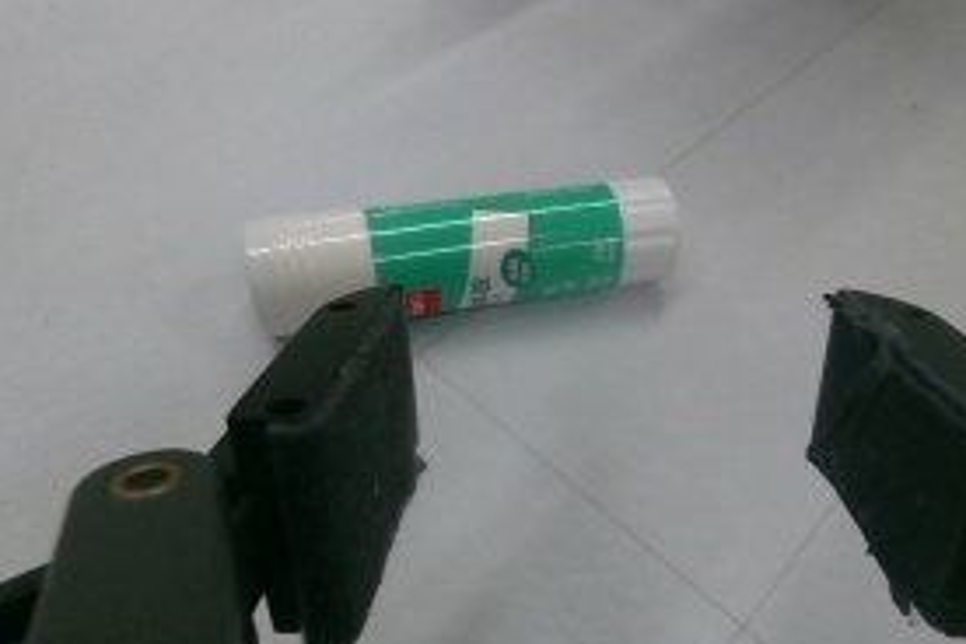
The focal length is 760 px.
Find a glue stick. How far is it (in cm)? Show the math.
Location: (463, 253)
Endpoints: (249, 282), (678, 218)
Size in pixels = √((678 − 249)² + (282 − 218)²) = 434 px
Real size ≈ 9.5 cm
Depth = focal length × real size / size in pixels = 760 × 9.5 / 434 = 16.6 cm
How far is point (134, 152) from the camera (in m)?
0.200
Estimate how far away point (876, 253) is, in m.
0.210
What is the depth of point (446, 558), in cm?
15.0
